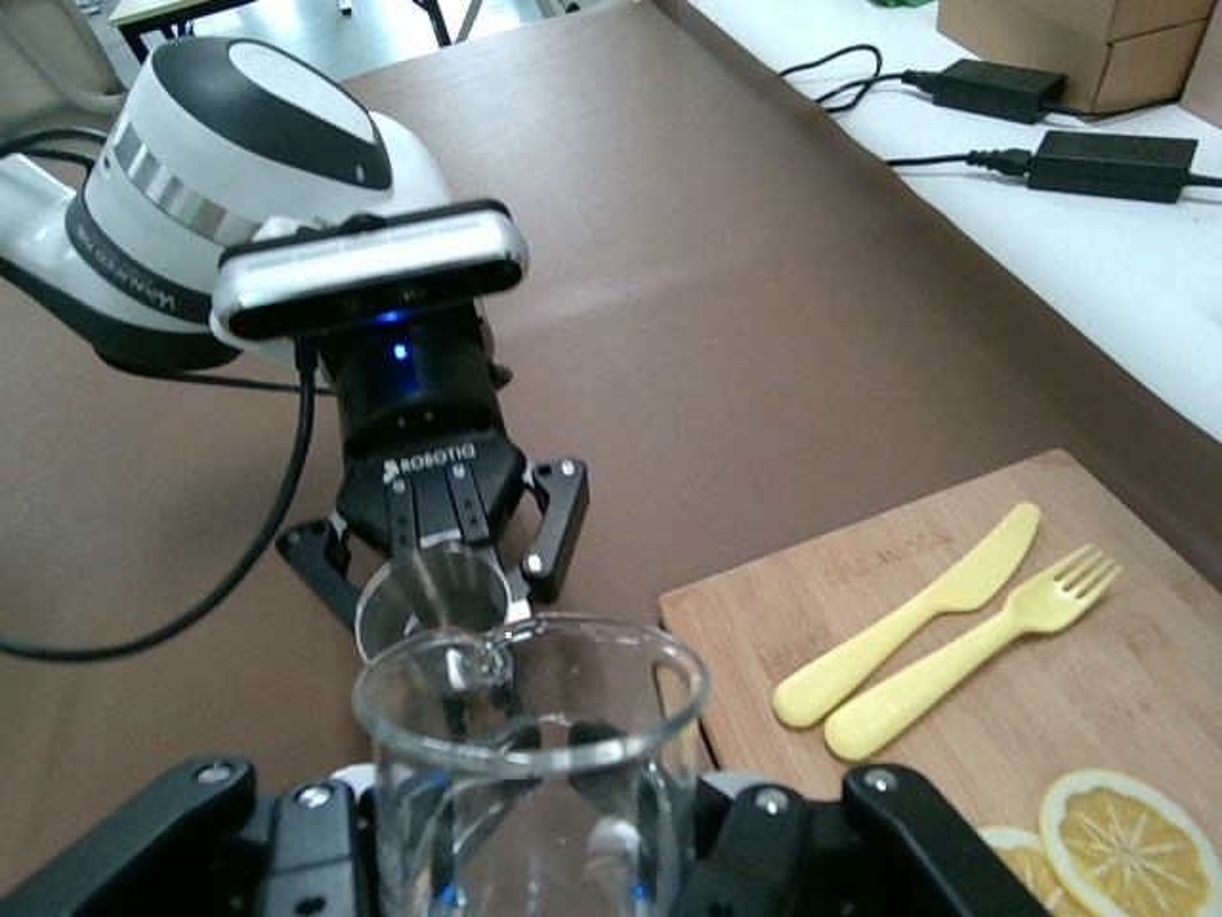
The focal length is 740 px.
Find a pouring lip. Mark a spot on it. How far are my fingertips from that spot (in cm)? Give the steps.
Where the fingertips would meet: at (567, 731), depth ≈ 16.4 cm
Pouring lip: at (430, 753), depth ≈ 10.9 cm
Ahead = object depth - fingertip depth = 10.9 - 16.4 = -5.5 cm
Right of the fingertips ≈ -1.7 cm
Down from the fingertips ≈ -1.7 cm
Straight-line distance = sqrt(ahead^2 + right^2 + down^2) = sqrt((-5.5)^2 + (-1.7)^2 + (-1.7)^2) = 6.0 cm
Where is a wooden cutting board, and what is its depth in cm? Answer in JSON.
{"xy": [1117, 692], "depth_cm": 31.3}
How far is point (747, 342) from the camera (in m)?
0.54
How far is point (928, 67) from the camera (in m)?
0.79
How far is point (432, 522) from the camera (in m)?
0.25
